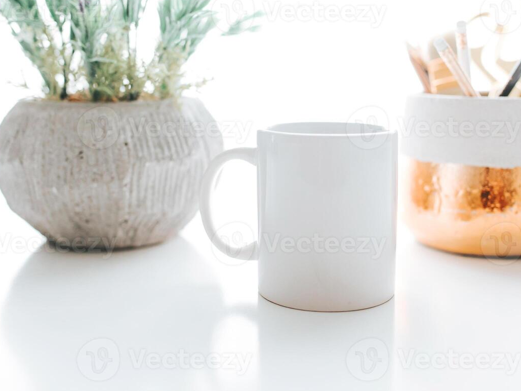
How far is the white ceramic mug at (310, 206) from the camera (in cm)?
45.7
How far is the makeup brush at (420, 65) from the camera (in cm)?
64.7
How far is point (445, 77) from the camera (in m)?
0.625
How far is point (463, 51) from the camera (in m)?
0.598
